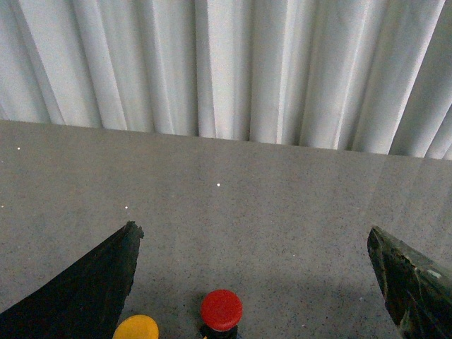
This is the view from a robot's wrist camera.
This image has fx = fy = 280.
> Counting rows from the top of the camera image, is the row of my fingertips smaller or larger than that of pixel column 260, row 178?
The row number is larger for the fingertips.
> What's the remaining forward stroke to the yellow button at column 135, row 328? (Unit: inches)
2.5 in in the pointing direction.
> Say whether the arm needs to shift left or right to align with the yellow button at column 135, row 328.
The yellow button at column 135, row 328? left.
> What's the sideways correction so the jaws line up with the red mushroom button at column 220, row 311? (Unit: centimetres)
Best guess: 1.3 cm to the left.
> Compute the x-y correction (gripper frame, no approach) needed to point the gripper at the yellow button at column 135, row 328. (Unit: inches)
Go 3.4 in to the left and 6.5 in down.
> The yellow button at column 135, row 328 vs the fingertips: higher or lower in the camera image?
The yellow button at column 135, row 328 is lower in the camera image.
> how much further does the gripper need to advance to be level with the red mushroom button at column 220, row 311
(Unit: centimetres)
The red mushroom button at column 220, row 311: 7.8 cm.
